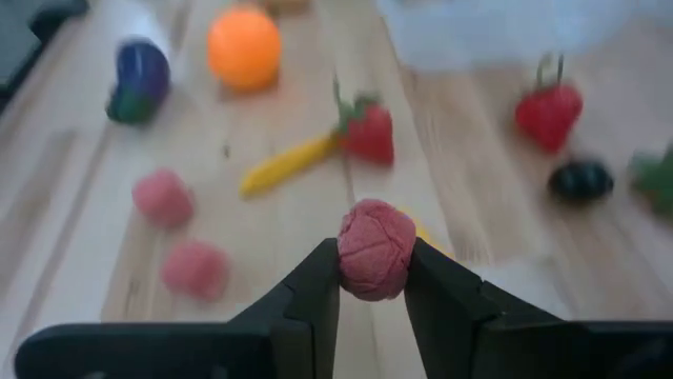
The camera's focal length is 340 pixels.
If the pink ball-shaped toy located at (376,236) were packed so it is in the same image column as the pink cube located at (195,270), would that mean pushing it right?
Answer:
no
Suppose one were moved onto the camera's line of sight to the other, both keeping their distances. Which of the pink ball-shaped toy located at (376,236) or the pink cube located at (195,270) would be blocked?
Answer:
the pink cube
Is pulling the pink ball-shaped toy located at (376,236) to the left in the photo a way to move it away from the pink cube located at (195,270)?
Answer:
no
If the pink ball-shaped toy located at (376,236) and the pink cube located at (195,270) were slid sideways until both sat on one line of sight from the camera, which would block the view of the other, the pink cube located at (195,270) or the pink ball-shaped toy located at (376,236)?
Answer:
the pink ball-shaped toy
